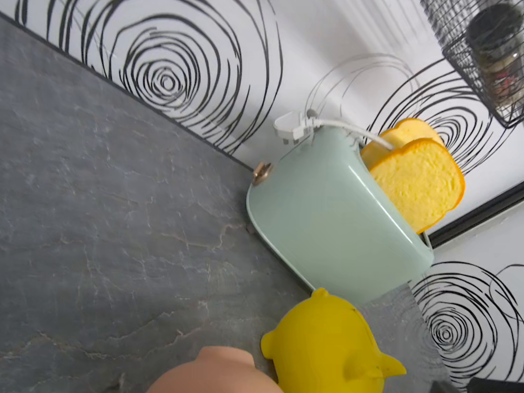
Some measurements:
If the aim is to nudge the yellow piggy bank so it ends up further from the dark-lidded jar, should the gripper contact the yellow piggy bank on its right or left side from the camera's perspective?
right
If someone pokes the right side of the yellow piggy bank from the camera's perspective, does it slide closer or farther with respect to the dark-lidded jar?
farther
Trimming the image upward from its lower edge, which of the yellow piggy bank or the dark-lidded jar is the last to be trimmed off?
the dark-lidded jar
